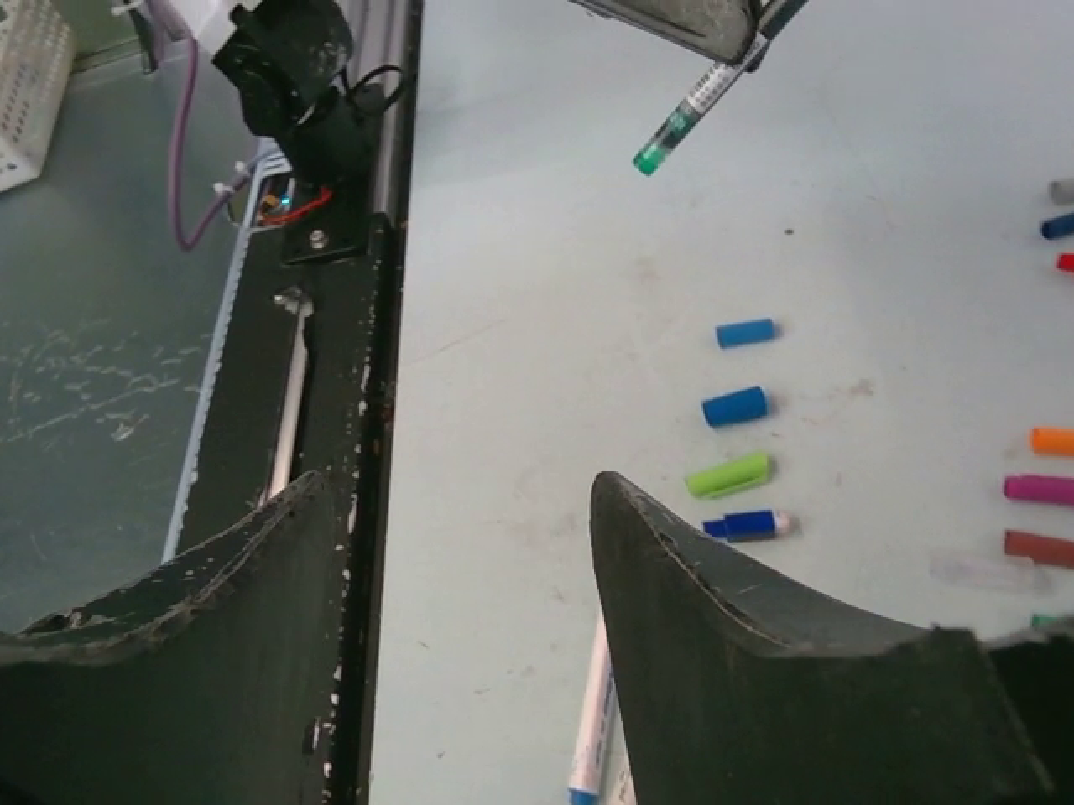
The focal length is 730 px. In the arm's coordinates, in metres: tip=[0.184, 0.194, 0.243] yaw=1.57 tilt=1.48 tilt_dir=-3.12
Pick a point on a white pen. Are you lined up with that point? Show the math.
White pen: at (596, 708)
Going straight down, the gripper lands at: (601, 711)
Offset right in the image ≈ -0.001 m
Offset up in the image ≈ 0.000 m
Image right, in the arm's axes = (cos(yaw), sin(yaw)) = (cos(1.57), sin(1.57)) = (0.001, 1.000)
Image up, in the arm's axes = (-sin(yaw), cos(yaw)) = (-1.000, 0.001)
Move = offset right × image right + offset up × image up = -0.001 × (0.001, 1.000) + 0.000 × (-1.000, 0.001) = (0.000, -0.001) m
Target = tip + move = (0.184, 0.194) + (0.000, -0.001) = (0.184, 0.193) m
Distance to move = √(0.000² + (-0.001)²) = 0.001 m
Lined up (within 0.02 m)? 0.001 < 0.02, so yes
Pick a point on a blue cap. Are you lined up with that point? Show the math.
Blue cap: at (730, 410)
Going straight down, the gripper lands at: (601, 711)
Offset right in the image ≈ 0.087 m
Offset up in the image ≈ 0.143 m
Image right, in the arm's axes = (cos(yaw), sin(yaw)) = (cos(1.57), sin(1.57)) = (0.001, 1.000)
Image up, in the arm's axes = (-sin(yaw), cos(yaw)) = (-1.000, 0.001)
Move = offset right × image right + offset up × image up = 0.087 × (0.001, 1.000) + 0.143 × (-1.000, 0.001) = (-0.143, 0.087) m
Target = tip + move = (0.184, 0.194) + (-0.143, 0.087) = (0.041, 0.281) m
Distance to move = √((-0.143)² + 0.087²) = 0.167 m
Lined up (within 0.02 m)? 0.167 ≥ 0.02, so no
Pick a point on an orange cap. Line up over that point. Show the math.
Orange cap: at (1051, 440)
Going straight down, the gripper lands at: (601, 711)
Offset right in the image ≈ 0.223 m
Offset up in the image ≈ 0.102 m
Image right, in the arm's axes = (cos(yaw), sin(yaw)) = (cos(1.57), sin(1.57)) = (0.001, 1.000)
Image up, in the arm's axes = (-sin(yaw), cos(yaw)) = (-1.000, 0.001)
Move = offset right × image right + offset up × image up = 0.223 × (0.001, 1.000) + 0.102 × (-1.000, 0.001) = (-0.102, 0.223) m
Target = tip + move = (0.184, 0.194) + (-0.102, 0.223) = (0.082, 0.417) m
Distance to move = √((-0.102)² + 0.223²) = 0.245 m
Already lined up (within 0.02 m)? 0.245 ≥ 0.02, so no
